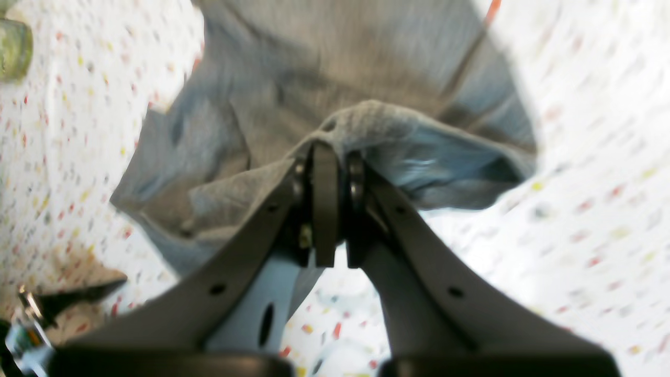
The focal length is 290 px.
From where the picture was taken, the spot at (x=426, y=332) is about 6.0 cm away.
The spot at (x=589, y=110) is at a depth of 23.2 cm.
The range from the camera to the spot at (x=590, y=301) is 24.4 cm.
Measured from the camera, the farther of the spot at (x=152, y=265) and the spot at (x=437, y=254) is the spot at (x=152, y=265).
The spot at (x=516, y=224) appears at a camera distance of 25.4 cm.
From the viewpoint of this photo, the spot at (x=535, y=236) is 25.1 cm away.
